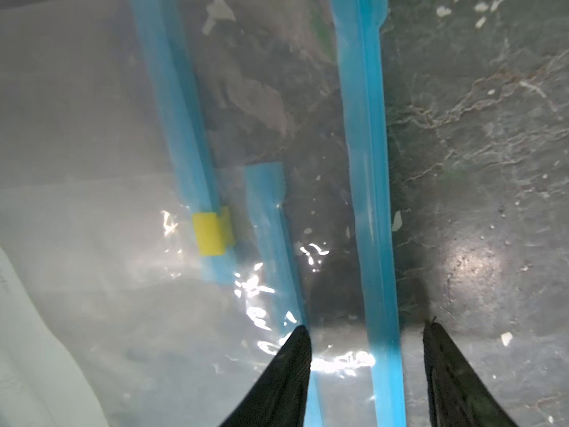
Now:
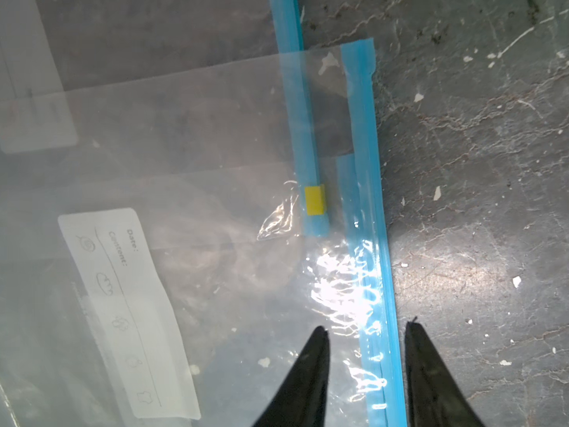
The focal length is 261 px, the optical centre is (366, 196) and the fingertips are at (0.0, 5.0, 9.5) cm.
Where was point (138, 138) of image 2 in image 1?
out of view
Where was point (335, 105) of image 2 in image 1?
[235, 87]
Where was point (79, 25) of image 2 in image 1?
out of view
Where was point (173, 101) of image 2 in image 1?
out of view
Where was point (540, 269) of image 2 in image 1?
[539, 323]
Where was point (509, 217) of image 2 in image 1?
[499, 256]
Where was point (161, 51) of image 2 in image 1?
out of view
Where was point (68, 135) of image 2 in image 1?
out of view
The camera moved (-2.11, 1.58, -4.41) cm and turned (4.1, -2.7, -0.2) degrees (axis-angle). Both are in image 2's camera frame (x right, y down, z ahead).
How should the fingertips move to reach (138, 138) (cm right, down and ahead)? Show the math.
In image 1: out of view, so can't triangulate
Depth by eye: about 14.0 cm
Right of the camera: about -12.3 cm
Down from the camera: about -2.9 cm
Offset = (right, down, depth) - fingertips = (-12.3, -2.9, 14.0) - (0.0, 5.0, 9.5) = (-12.3, -7.9, 4.5) cm
Between the fingers? no
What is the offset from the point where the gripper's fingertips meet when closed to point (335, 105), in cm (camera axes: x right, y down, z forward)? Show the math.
In image 1: (235, 87)
Lens distortion: small
Corrected for the turn = (235, 87) rotated by (-4.1, 2.7, 0.2) degrees = (254, 110)
Parallax in x = 254 - 335 = -81 px
Pixels from centre = 254 - 366 = -112 px
Depth = (focal length * move right - pixels from centre * move ahead) / parallax = (261 * (-2.11) - (-112) * (-4.41)) / (-81) = (-550.71 - 493.92) / (-81) = -1044.63 / (-81) = 12.9 cm
Right of the camera: about -1.5 cm
Down from the camera: about -4.2 cm
Offset = (right, down, depth) - fingertips = (-1.5, -4.2, 12.9) - (0.0, 5.0, 9.5) = (-1.5, -9.2, 3.4) cm
Between the fingers? no
